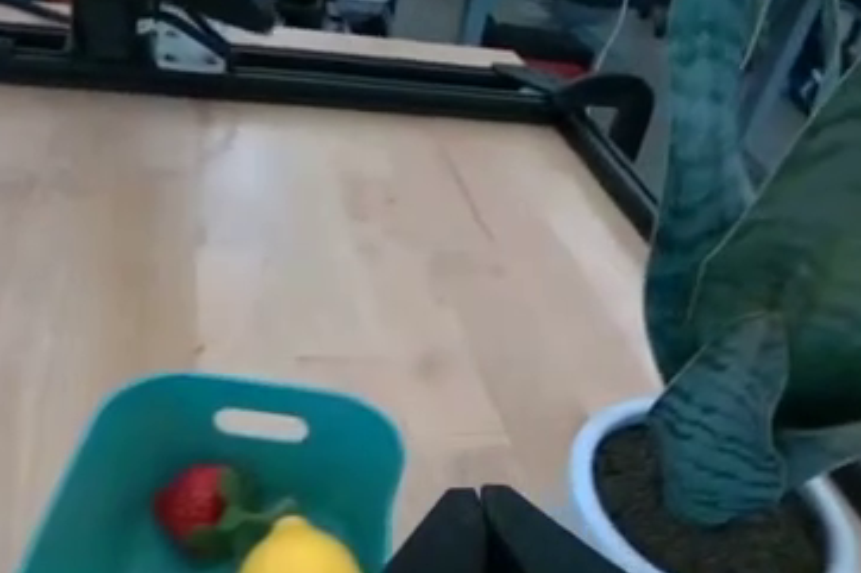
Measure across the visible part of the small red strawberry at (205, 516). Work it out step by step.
Actual size ≈ 3.2 cm
Edge pixels: (174, 543), (245, 484)
Size in the image = sqrt((245 - 174)^2 + (543 - 484)^2) = 92 px
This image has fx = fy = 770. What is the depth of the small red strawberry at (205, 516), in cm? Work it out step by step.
Depth = focal length * actual size / size in the image = 770 * 3.2 / 92 = 26.8 cm
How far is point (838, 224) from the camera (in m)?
0.14
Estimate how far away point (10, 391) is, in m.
0.33
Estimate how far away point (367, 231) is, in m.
0.48
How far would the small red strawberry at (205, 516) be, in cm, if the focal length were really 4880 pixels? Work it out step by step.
Depth = focal length * actual size / size in the image = 4880 * 3.2 / 92 = 169.7 cm
